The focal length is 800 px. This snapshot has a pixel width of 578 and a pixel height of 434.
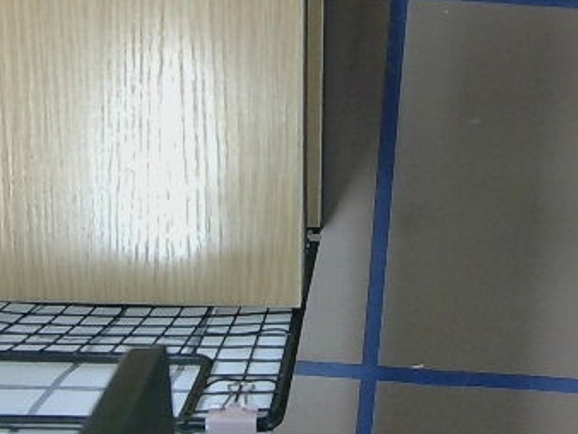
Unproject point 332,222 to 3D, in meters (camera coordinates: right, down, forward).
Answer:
(0.026, 0.004, 0.482)

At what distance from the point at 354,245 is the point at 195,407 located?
17.6 cm

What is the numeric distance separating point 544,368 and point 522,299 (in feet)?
0.158

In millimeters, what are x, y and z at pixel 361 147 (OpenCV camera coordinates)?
(43, -41, 470)

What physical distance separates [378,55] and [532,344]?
20.4 centimetres

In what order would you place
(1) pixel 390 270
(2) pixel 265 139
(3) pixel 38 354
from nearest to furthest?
1. (3) pixel 38 354
2. (2) pixel 265 139
3. (1) pixel 390 270

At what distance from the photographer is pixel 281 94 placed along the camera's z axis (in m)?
0.440

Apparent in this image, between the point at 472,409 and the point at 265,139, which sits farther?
the point at 472,409

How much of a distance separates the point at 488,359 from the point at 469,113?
6.16 inches

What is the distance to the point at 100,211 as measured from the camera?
433 millimetres

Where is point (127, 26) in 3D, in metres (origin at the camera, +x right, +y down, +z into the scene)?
(-0.083, -0.099, 0.416)

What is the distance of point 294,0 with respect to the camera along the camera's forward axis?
16.97 inches

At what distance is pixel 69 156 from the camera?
0.424 m

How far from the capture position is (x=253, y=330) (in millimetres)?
428

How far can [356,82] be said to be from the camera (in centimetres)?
46.0

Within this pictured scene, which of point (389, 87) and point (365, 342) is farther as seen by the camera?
point (365, 342)

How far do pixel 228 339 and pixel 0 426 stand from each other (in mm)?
118

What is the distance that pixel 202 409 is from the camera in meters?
0.338

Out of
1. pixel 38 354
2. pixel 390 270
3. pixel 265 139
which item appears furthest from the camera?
pixel 390 270

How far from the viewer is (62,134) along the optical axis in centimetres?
42.1

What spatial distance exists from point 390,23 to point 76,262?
218 mm

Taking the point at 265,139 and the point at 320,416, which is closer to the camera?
the point at 265,139

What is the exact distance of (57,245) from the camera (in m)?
0.437
